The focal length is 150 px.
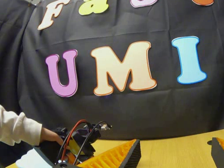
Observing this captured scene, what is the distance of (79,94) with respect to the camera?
0.911 m

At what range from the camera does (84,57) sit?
0.907 m

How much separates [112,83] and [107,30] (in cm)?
38.7

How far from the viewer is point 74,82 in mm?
904

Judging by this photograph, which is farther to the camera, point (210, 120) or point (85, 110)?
point (85, 110)

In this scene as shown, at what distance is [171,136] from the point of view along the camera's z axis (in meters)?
0.752

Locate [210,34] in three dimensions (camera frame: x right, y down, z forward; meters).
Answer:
(0.573, -0.355, 0.652)

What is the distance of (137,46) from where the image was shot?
2.652 feet

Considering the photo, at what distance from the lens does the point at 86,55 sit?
903 mm

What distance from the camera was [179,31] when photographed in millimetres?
731

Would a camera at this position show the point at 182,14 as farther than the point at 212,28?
Yes

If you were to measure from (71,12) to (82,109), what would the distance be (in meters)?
0.816

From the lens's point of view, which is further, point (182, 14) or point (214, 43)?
point (182, 14)

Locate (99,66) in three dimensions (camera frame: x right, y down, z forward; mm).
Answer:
(-80, -120, 869)

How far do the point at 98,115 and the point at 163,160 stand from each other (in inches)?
19.06

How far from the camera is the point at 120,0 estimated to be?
873 mm

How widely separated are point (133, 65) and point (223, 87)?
558 millimetres
